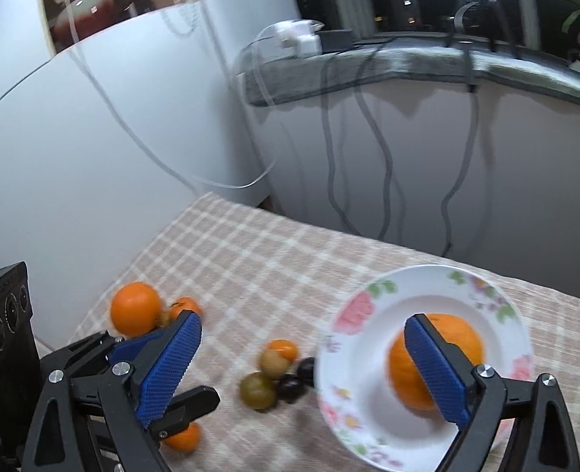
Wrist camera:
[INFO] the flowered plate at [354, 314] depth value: 21.0cm.
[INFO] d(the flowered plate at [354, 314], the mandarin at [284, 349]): 6.9cm.
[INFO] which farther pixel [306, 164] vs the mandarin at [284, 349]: Pixel [306, 164].
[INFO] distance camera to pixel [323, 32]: 33.8cm.
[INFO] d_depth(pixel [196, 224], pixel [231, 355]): 19.1cm.
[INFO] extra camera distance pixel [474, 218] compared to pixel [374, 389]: 19.1cm.
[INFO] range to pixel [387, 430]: 14.2cm.
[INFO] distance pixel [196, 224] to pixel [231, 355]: 25.8cm.
